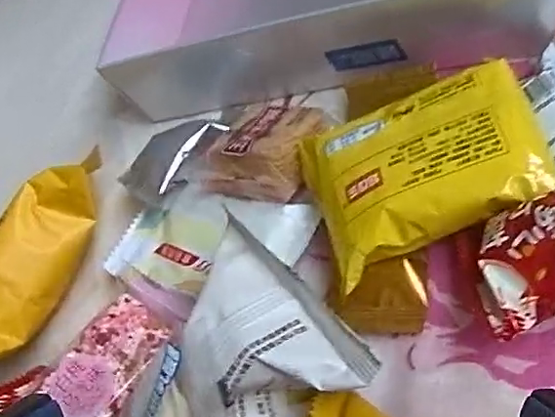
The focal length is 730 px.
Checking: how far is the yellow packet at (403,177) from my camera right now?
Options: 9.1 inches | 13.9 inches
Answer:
9.1 inches
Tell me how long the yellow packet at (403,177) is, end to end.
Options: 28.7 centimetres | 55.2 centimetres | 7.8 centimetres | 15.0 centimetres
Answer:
7.8 centimetres
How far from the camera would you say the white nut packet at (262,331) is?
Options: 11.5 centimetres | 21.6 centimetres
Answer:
21.6 centimetres
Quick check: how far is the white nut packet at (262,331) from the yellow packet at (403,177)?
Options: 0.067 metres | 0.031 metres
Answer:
0.067 metres
